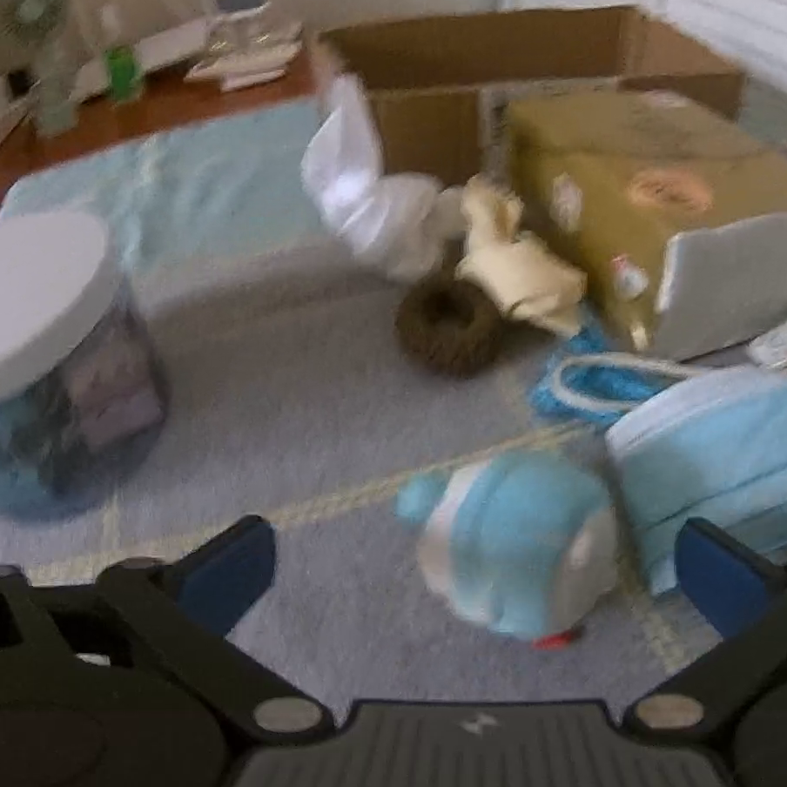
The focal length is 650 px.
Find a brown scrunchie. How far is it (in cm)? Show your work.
Position in the image: (449, 325)
Opposite edges: (401, 301), (499, 349)
Apparent size = sqrt((499 - 401)**2 + (349 - 301)**2) = 109 px
Actual size ~ 4.2 cm
Depth = focal length * actual size / apparent size = 650 * 4.2 / 109 = 25.0 cm
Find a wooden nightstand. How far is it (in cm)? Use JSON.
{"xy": [169, 101], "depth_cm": 64.3}
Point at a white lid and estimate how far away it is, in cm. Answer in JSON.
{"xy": [9, 301], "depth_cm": 16.2}
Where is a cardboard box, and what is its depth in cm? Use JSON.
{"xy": [701, 238], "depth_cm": 19.8}
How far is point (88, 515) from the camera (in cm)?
18.7
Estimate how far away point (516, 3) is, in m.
0.892
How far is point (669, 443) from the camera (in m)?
0.177
